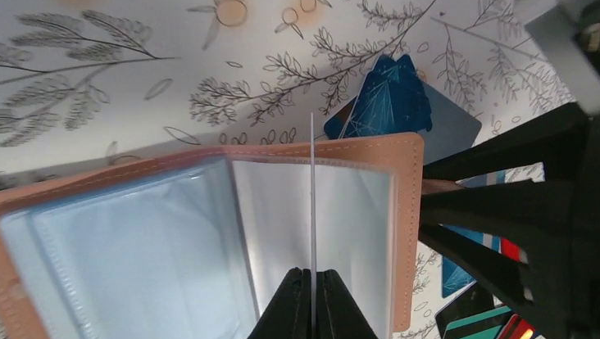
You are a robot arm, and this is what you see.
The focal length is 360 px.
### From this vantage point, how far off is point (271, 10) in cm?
12.9 centimetres.

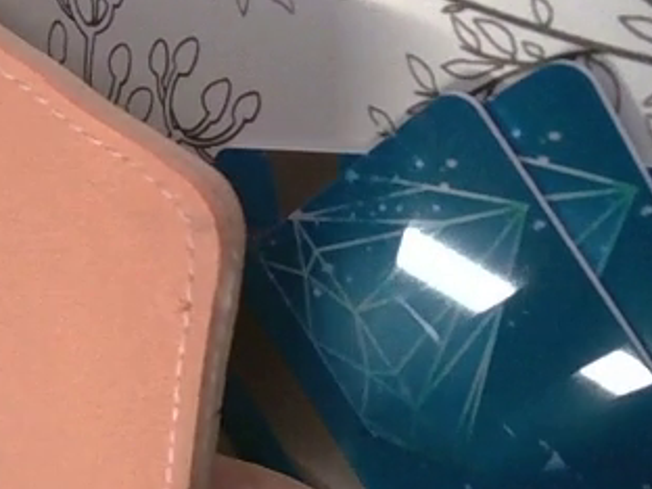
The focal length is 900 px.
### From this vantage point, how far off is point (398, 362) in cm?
8.8 centimetres.

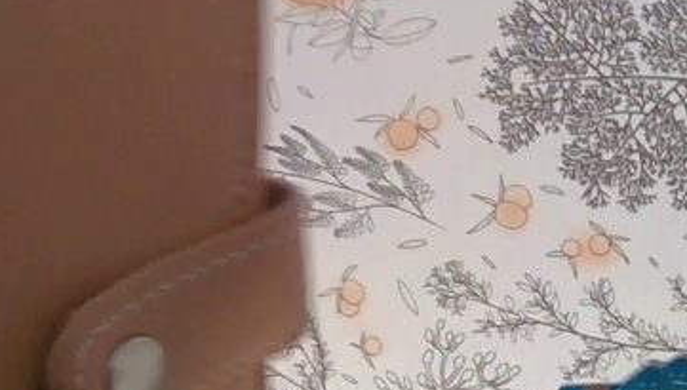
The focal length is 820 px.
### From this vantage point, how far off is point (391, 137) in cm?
29.2 centimetres.

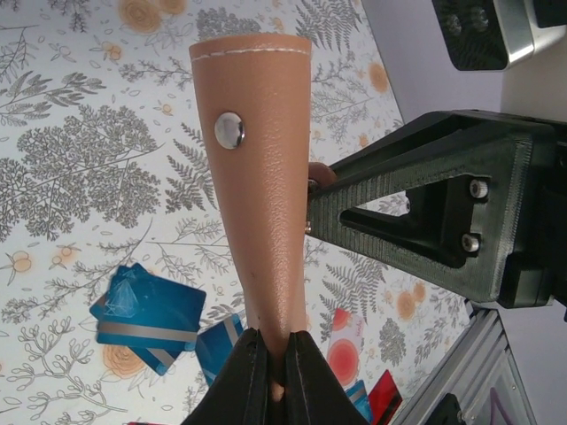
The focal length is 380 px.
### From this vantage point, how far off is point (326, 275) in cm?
46.0 centimetres.

